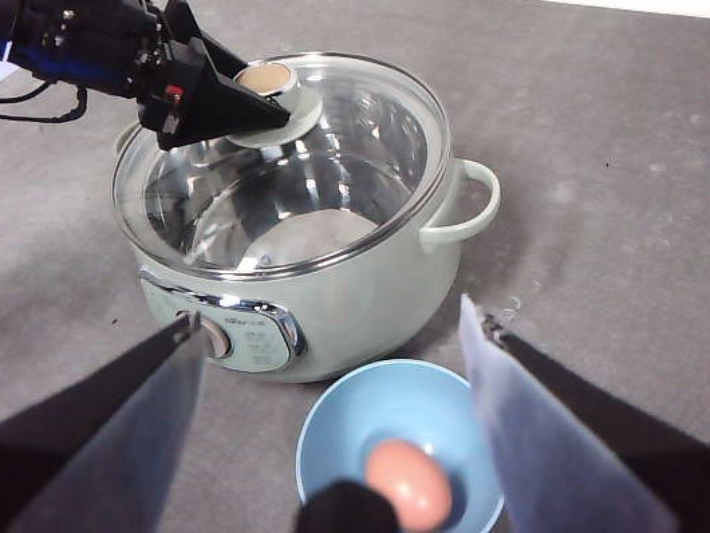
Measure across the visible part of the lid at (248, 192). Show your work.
Real size ≈ 22.9 cm
Edges: (143, 250), (431, 93)
Apparent size = √((431 - 143)² + (250 - 93)²) = 328 px
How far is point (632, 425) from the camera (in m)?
0.09
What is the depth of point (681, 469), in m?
0.07
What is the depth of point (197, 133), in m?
0.39
